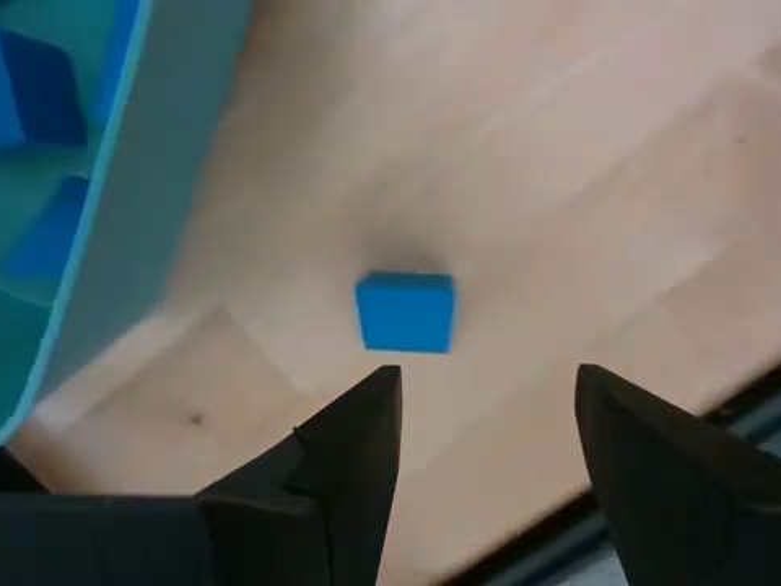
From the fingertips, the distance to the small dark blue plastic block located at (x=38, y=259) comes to 18.2 cm.
